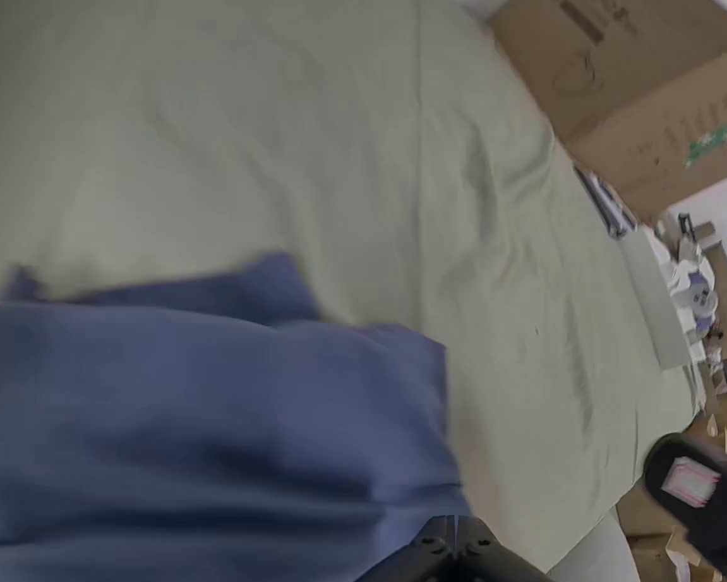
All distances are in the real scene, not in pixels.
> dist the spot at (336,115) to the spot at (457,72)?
About 30.1 cm.
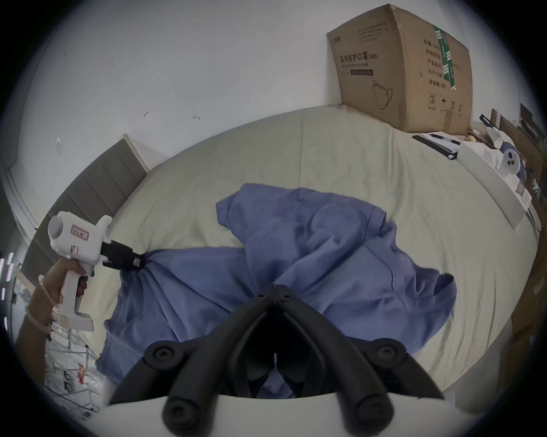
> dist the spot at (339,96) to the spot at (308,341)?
About 117.1 cm.
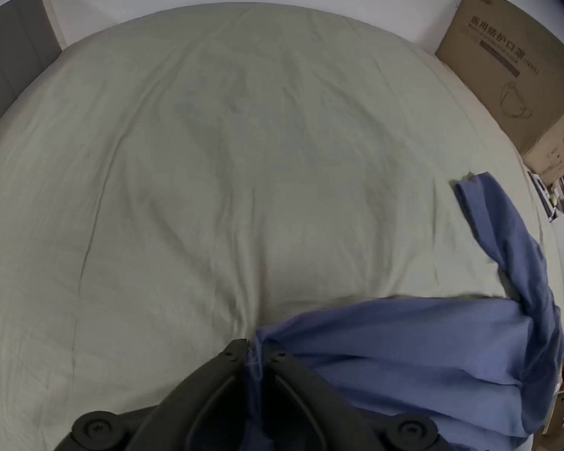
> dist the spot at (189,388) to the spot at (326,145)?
About 17.5 cm.
